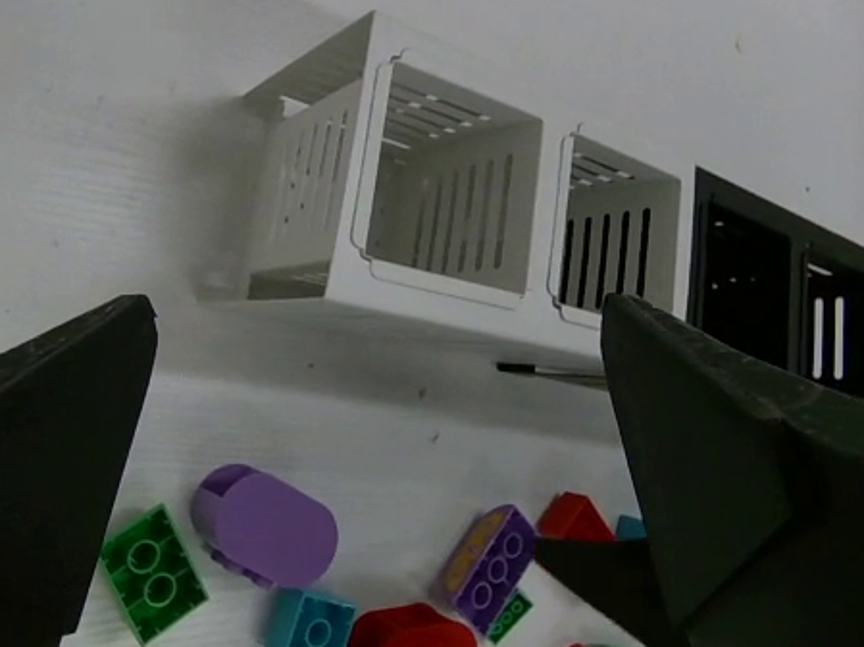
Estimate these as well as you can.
In the real world, how long is the purple lego at pixel (262, 526)?
69 mm
How wide should I open the fingers to get around the purple lego at pixel (262, 526)?
42 mm
As seen in the photo, which lies farther from the camera: the white slatted container at pixel (428, 208) or the green lego at pixel (147, 563)?
the white slatted container
